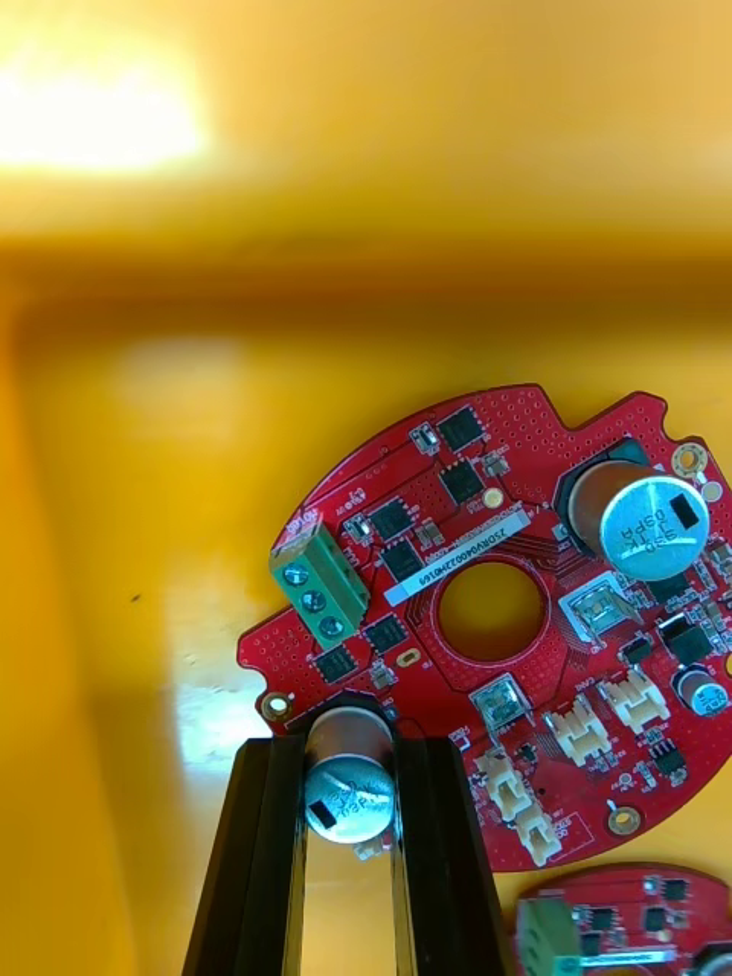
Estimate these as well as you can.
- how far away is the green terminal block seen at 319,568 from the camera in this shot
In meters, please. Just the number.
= 0.104
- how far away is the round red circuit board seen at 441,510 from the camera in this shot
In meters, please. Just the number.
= 0.110
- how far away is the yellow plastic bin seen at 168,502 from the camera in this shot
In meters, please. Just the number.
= 0.109
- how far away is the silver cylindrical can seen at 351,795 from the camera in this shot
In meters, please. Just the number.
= 0.096
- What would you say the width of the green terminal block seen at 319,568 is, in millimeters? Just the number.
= 13
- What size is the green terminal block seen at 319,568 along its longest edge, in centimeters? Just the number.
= 2.1
